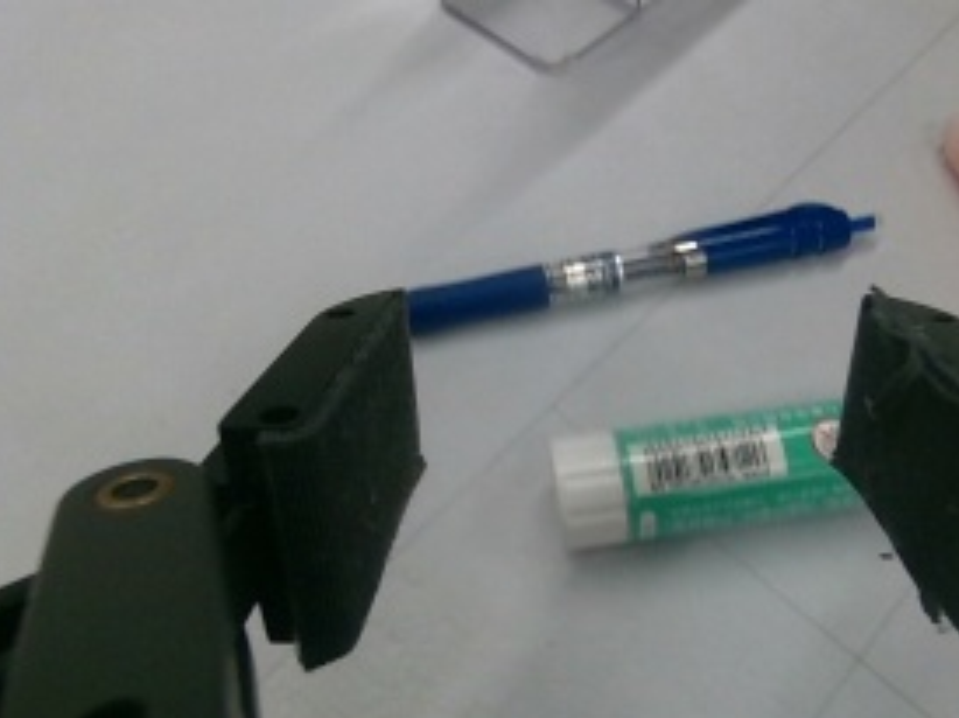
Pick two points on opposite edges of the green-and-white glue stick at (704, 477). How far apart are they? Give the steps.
Real span ≈ 2.3 cm
Opposite edges: (696, 418), (712, 525)
Apparent span = √((712 − 696)² + (525 − 418)²) = 108 px
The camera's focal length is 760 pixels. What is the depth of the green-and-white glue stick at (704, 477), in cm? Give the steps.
Depth = focal length × real span / apparent span = 760 × 2.3 / 108 = 16.2 cm
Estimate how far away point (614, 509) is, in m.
0.16
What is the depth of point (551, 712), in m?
0.16
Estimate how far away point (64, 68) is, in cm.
25.1
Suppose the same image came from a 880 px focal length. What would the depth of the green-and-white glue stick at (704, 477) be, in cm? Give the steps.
Depth = focal length × real span / apparent span = 880 × 2.3 / 108 = 18.7 cm
